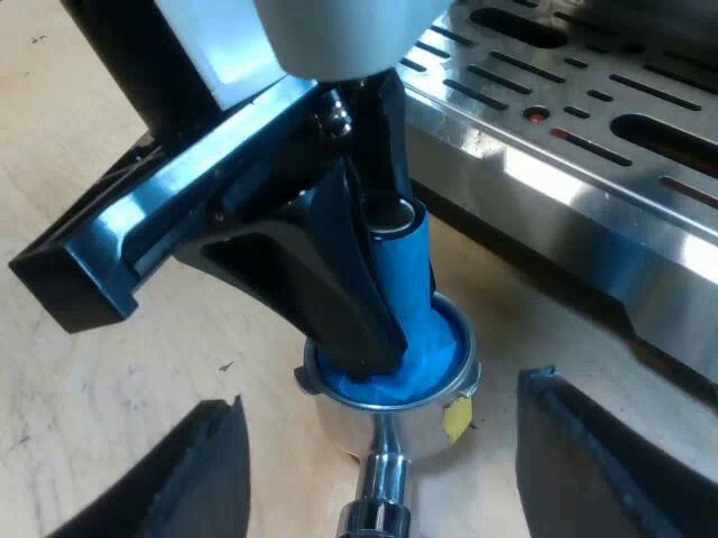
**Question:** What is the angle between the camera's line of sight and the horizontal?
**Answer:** 45 degrees

